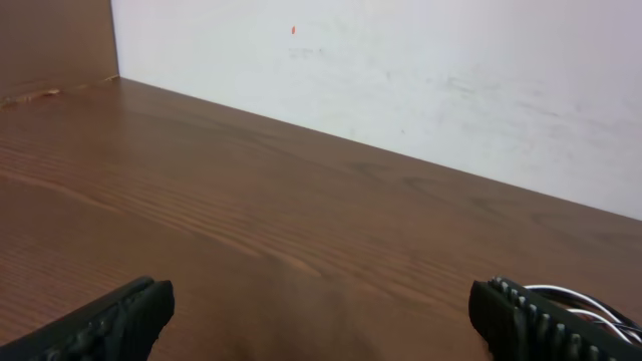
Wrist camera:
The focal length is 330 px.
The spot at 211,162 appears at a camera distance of 461 mm.
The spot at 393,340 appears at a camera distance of 280 mm.
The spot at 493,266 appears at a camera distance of 391 mm.
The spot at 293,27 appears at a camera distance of 553 mm.
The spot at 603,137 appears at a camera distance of 534 mm.
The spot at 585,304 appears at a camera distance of 329 mm.
